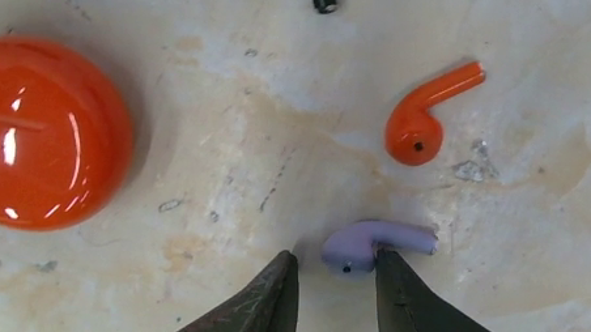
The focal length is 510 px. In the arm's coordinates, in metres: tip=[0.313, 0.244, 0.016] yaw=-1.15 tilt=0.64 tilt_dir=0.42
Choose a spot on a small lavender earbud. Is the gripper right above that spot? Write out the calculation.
Small lavender earbud: pixel (349, 247)
Spot straight below the gripper: (338, 261)
Gap right in the picture ≈ 0.003 m
Gap up in the picture ≈ 0.005 m
Picture right, in the arm's axes = (cos(yaw), sin(yaw)) = (cos(-1.15), sin(-1.15)) = (0.408, -0.913)
Picture up, in the arm's axes = (-sin(yaw), cos(yaw)) = (0.913, 0.408)
Move = gap right × picture right + gap up × picture up = 0.003 × (0.408, -0.913) + 0.005 × (0.913, 0.408) = (0.006, -0.001) m
Target = tip + move = (0.313, 0.244) + (0.006, -0.001) = (0.319, 0.243) m
Distance to move = √(0.006² + (-0.001)²) = 0.006 m
Lined up (within 0.02 m)? 0.006 < 0.02, so yes
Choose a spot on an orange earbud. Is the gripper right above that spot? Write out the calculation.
Orange earbud: pixel (413, 135)
Spot straight below the gripper: (338, 261)
Gap right in the picture ≈ 0.018 m
Gap up in the picture ≈ 0.039 m
Picture right, in the arm's axes = (cos(yaw), sin(yaw)) = (cos(-1.15), sin(-1.15)) = (0.408, -0.913)
Picture up, in the arm's axes = (-sin(yaw), cos(yaw)) = (0.913, 0.408)
Move = gap right × picture right + gap up × picture up = 0.018 × (0.408, -0.913) + 0.039 × (0.913, 0.408) = (0.043, -0.001) m
Target = tip + move = (0.313, 0.244) + (0.043, -0.001) = (0.356, 0.243) m
Distance to move = √(0.043² + (-0.001)²) = 0.043 m
Lined up (within 0.02 m)? 0.043 ≥ 0.02, so no
